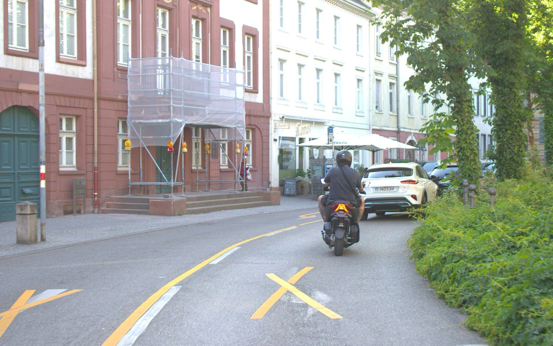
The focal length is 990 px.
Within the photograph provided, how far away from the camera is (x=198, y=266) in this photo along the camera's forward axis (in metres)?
14.9

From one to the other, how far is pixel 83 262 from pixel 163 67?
16.5 m

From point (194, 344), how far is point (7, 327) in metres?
2.15

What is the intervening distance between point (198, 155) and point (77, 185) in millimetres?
7428

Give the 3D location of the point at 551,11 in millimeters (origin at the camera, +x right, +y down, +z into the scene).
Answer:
(6960, -4049, 25059)

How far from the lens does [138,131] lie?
32638 millimetres

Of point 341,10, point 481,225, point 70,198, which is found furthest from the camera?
point 341,10

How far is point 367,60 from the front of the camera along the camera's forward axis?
56.2 m

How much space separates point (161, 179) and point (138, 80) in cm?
361

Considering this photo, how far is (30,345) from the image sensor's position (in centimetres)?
844

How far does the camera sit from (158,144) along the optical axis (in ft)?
111

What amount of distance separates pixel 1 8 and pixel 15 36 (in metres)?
0.93

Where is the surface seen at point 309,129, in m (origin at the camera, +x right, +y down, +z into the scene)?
(1.58, -2.10, 47.66)

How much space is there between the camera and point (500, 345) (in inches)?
303

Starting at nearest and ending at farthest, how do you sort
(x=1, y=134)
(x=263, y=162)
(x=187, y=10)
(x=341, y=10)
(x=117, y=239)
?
(x=117, y=239) < (x=1, y=134) < (x=187, y=10) < (x=263, y=162) < (x=341, y=10)

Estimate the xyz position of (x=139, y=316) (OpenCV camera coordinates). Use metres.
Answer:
(-1.34, 1.39, 9.72)

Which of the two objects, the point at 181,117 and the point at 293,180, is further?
the point at 293,180

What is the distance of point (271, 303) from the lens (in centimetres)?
1051

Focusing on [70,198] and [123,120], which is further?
[123,120]

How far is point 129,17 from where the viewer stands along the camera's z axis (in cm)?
3259

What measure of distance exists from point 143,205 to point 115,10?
616 cm

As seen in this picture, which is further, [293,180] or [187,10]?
[293,180]

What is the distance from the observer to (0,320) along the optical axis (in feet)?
32.1
